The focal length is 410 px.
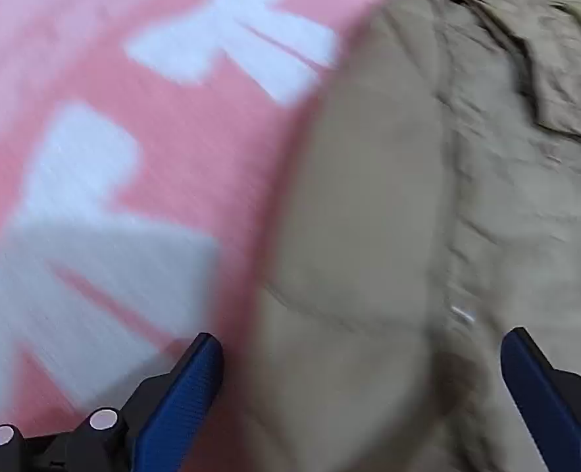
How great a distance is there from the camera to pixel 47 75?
0.166m

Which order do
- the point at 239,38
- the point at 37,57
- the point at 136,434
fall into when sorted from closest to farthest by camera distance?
the point at 136,434 → the point at 37,57 → the point at 239,38

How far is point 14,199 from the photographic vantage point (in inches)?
5.62

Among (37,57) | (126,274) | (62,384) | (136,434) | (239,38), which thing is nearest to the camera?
(136,434)

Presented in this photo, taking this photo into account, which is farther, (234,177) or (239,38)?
(239,38)

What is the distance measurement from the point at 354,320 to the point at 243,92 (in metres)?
0.124

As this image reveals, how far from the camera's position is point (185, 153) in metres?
0.170

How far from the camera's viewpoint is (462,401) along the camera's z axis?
123mm

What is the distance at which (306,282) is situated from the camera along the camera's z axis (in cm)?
13.6

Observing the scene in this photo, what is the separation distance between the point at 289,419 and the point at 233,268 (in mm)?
62

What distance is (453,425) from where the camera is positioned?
0.397 ft

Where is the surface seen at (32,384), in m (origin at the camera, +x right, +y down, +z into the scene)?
(-0.096, 0.053, 0.119)

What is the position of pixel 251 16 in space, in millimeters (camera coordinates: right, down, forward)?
(-28, -131, 219)

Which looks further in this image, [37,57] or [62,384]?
[37,57]

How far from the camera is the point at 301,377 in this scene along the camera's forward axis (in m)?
0.123

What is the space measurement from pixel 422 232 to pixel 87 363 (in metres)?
0.135

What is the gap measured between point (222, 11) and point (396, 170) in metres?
0.147

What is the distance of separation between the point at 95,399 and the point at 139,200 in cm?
7.8

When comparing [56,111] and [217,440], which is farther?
[56,111]

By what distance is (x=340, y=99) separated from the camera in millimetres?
174

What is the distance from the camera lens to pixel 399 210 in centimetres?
15.3

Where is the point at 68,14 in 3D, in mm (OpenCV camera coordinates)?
(-135, -123, 184)

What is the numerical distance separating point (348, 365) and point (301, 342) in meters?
0.017
